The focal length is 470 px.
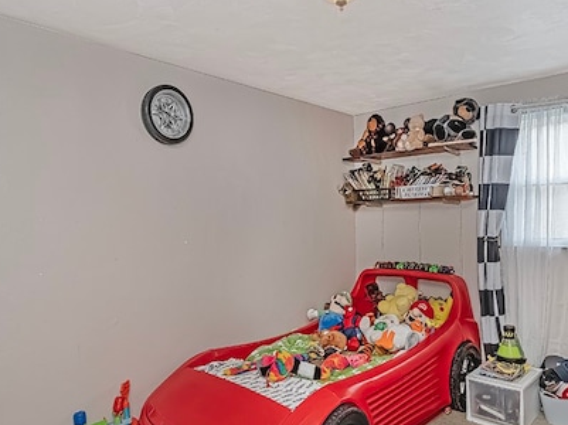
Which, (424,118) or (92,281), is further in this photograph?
(424,118)

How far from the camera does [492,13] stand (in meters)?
2.19

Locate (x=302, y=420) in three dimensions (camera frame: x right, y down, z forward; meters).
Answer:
(0.09, 0.95, 2.05)

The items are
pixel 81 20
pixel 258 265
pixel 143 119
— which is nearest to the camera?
pixel 81 20

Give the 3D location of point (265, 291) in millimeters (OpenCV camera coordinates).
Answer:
(-132, 595, 3458)

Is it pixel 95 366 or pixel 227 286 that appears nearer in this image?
pixel 95 366

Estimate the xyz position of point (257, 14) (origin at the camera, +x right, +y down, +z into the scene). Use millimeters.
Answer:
(-116, -903, 2258)

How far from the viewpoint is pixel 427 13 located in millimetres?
2209

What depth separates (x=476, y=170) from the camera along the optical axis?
351 centimetres

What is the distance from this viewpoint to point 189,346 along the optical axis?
2964 mm

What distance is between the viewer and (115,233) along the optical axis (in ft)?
8.77

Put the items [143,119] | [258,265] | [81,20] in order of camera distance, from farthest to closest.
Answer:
[258,265] → [143,119] → [81,20]

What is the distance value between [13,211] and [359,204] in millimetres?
2757

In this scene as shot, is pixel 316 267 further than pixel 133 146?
Yes

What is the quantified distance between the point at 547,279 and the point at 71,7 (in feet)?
10.5

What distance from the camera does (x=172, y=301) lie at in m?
2.90

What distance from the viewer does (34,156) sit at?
7.93 ft

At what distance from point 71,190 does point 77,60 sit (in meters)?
0.68

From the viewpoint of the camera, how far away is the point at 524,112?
126 inches

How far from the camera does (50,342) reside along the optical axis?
94.6 inches

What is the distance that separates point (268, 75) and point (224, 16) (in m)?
0.91

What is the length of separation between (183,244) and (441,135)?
2.08m

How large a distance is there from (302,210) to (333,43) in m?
1.50
